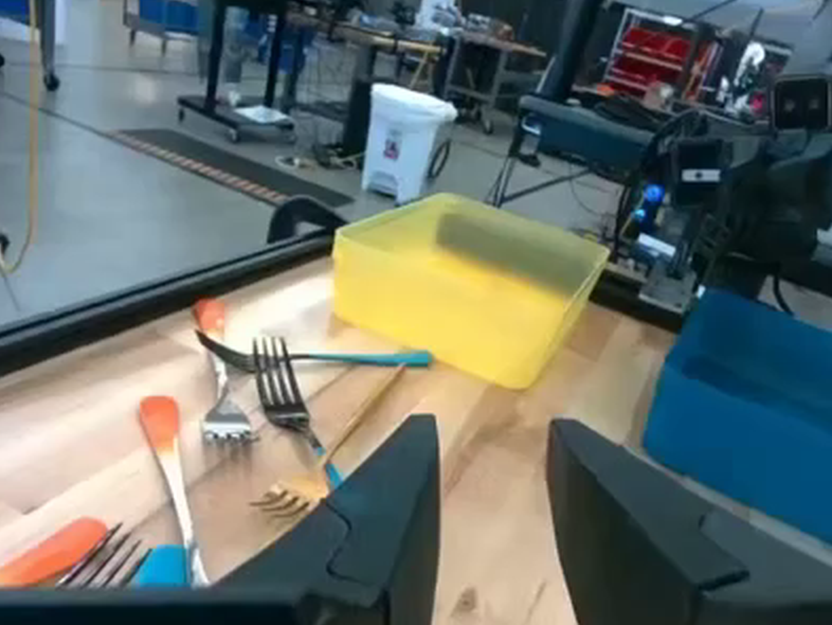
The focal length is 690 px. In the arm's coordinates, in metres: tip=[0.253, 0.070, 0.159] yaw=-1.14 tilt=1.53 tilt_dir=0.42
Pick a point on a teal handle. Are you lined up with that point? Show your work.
Teal handle: pixel (407, 359)
Going straight down, the gripper lands: below the image
Offset right in the image ≈ 0.009 m
Offset up in the image ≈ 0.353 m
Image right, in the arm's axes = (cos(yaw), sin(yaw)) = (cos(-1.14), sin(-1.14)) = (0.418, -0.909)
Image up, in the arm's axes = (-sin(yaw), cos(yaw)) = (0.909, 0.418)
Move = offset right × image right + offset up × image up = 0.009 × (0.418, -0.909) + 0.353 × (0.909, 0.418) = (0.325, 0.139) m
Goal = tip + move = (0.253, 0.070) + (0.325, 0.139) = (0.578, 0.209) m
Length of the move = √(0.325² + 0.139²) = 0.353 m
Lined up (within 0.02 m)? 0.353 ≥ 0.02, so no
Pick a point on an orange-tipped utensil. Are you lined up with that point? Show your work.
Orange-tipped utensil: pixel (161, 418)
Going straight down, the gripper lands: below the image
Offset right in the image ≈ -0.121 m
Offset up in the image ≈ 0.230 m
Image right, in the arm's axes = (cos(yaw), sin(yaw)) = (cos(-1.14), sin(-1.14)) = (0.418, -0.909)
Image up, in the arm's axes = (-sin(yaw), cos(yaw)) = (0.909, 0.418)
Move = offset right × image right + offset up × image up = -0.121 × (0.418, -0.909) + 0.230 × (0.909, 0.418) = (0.158, 0.206) m
Goal = tip + move = (0.253, 0.070) + (0.158, 0.206) = (0.411, 0.276) m
Length of the move = √(0.158² + 0.206²) = 0.260 m
Lined up (within 0.02 m)? 0.260 ≥ 0.02, so no
